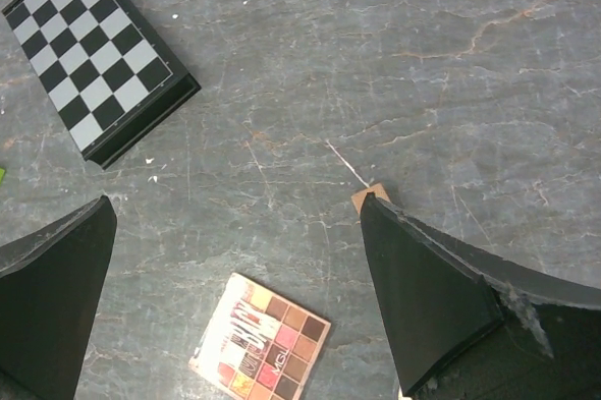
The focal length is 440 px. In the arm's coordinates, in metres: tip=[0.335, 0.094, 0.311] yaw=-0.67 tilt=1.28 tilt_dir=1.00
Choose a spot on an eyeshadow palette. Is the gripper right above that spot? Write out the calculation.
Eyeshadow palette: at (263, 339)
Going straight down, the gripper lands at: (336, 286)
Error right in the picture ≈ -0.070 m
Error up in the picture ≈ -0.047 m
Picture right, in the arm's axes = (cos(yaw), sin(yaw)) = (cos(-0.67), sin(-0.67)) = (0.784, -0.621)
Picture up, in the arm's axes = (-sin(yaw), cos(yaw)) = (0.621, 0.784)
Move = error right × picture right + error up × picture up = -0.070 × (0.784, -0.621) + (-0.047) × (0.621, 0.784) = (-0.084, 0.007) m
Target = tip + move = (0.335, 0.094) + (-0.084, 0.007) = (0.251, 0.101) m
Length of the move = √((-0.084)² + 0.007²) = 0.084 m
Lined up (within 0.02 m)? 0.084 ≥ 0.02, so no
